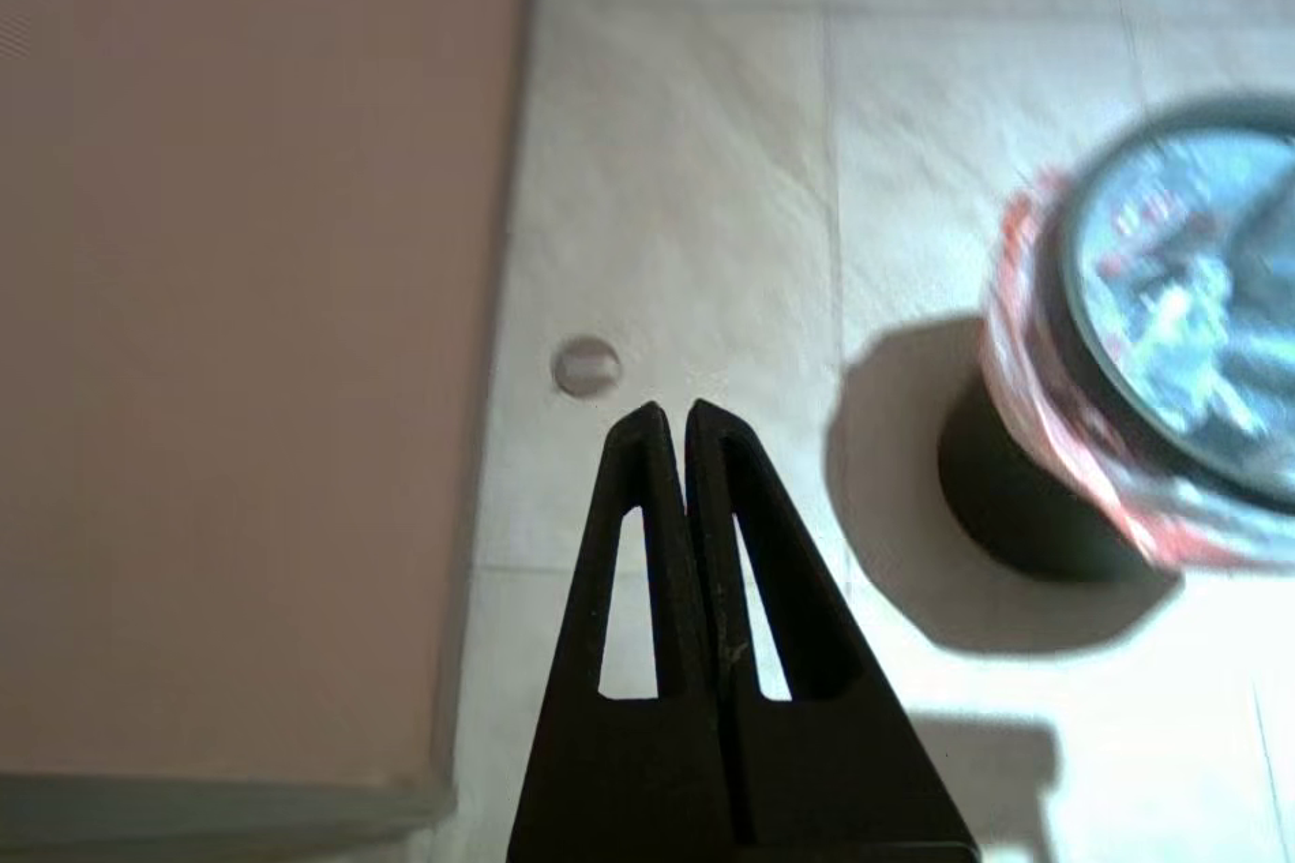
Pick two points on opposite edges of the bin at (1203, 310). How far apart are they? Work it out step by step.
Physical size ≈ 25.1 cm
Edges: (1203, 101), (1203, 562)
Size in the image = 562 − 101 = 461 px
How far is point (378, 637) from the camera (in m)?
0.50
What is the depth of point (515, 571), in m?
0.71
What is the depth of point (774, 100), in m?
0.87
